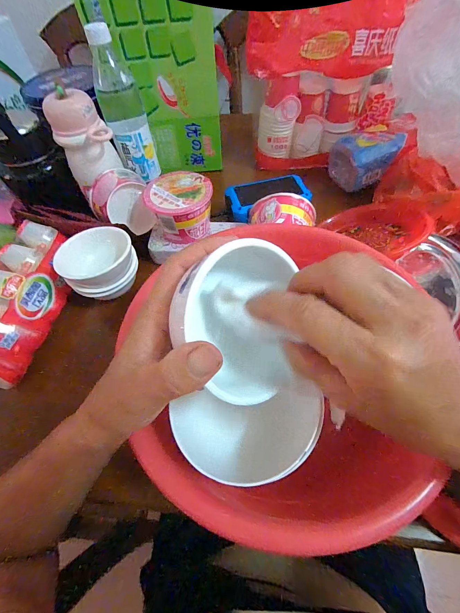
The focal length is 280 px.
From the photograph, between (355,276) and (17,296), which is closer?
(355,276)

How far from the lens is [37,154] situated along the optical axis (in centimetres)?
45.1

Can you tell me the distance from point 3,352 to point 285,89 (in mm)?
580

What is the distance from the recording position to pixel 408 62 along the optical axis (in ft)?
1.263

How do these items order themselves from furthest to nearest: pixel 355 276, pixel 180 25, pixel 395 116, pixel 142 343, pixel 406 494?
pixel 395 116
pixel 180 25
pixel 406 494
pixel 142 343
pixel 355 276

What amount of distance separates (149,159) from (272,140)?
9.32 inches

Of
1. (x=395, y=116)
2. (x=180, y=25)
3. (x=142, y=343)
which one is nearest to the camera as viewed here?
(x=142, y=343)

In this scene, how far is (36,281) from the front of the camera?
0.366m

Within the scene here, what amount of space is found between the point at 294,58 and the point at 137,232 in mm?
376

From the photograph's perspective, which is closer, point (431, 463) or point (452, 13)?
point (431, 463)

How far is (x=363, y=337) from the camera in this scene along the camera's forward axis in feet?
0.424

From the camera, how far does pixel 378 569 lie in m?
0.350

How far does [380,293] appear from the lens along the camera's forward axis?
0.447 feet

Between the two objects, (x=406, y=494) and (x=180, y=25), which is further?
(x=180, y=25)

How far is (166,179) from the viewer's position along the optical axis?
41.7 centimetres

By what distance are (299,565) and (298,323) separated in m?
0.348

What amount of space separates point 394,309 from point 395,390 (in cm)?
3.7

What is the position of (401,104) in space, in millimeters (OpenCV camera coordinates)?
(321, -378, 519)

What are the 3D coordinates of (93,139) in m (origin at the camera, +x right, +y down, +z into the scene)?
(-0.196, -0.239, 0.396)

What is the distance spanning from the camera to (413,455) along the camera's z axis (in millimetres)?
203

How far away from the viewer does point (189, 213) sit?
1.246ft

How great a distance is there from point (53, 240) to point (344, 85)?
1.821 feet

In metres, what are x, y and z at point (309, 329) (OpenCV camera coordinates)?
(0.040, 0.011, 0.140)
